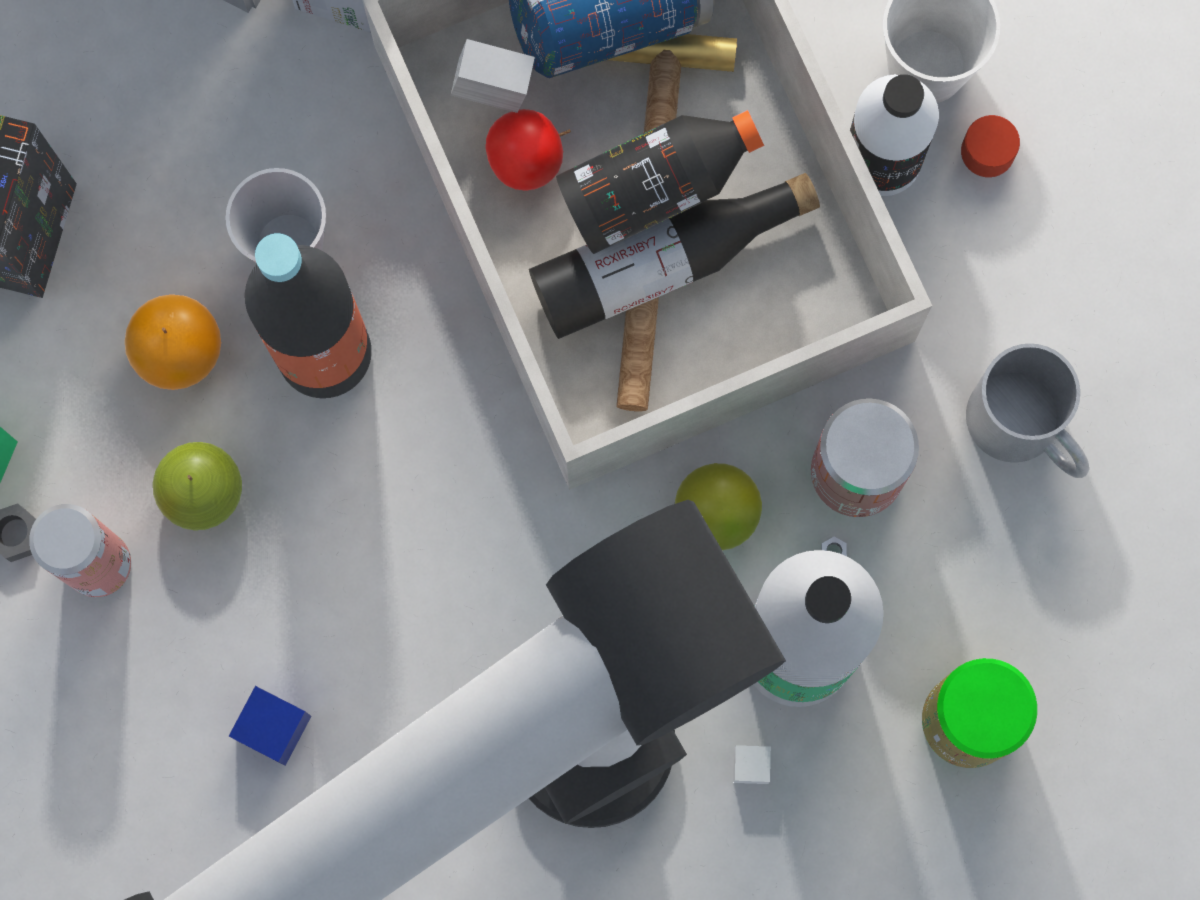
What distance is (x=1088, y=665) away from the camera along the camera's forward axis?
81.93 inches

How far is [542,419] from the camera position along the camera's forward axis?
2065mm

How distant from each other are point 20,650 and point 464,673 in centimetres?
34.8

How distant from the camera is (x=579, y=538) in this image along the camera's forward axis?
2.102 m

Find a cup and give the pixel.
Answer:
[275, 210]

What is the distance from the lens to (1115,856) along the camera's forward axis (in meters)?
2.054

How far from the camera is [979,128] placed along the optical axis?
2.133m

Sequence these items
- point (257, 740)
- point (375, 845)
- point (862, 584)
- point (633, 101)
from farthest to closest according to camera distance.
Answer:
point (633, 101) → point (257, 740) → point (862, 584) → point (375, 845)

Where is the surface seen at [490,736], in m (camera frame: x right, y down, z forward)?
(-0.063, 0.164, 1.530)

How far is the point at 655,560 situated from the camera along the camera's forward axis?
58.79 inches

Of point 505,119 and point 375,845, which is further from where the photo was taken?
point 505,119

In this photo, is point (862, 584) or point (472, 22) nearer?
point (862, 584)

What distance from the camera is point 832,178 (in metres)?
2.127

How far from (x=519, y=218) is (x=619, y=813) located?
0.484m

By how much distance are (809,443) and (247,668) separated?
0.475 meters

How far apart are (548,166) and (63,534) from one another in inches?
18.70

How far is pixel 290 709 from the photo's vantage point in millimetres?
2035

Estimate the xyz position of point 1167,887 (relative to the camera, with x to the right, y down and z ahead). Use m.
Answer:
(0.435, 0.335, 2.049)
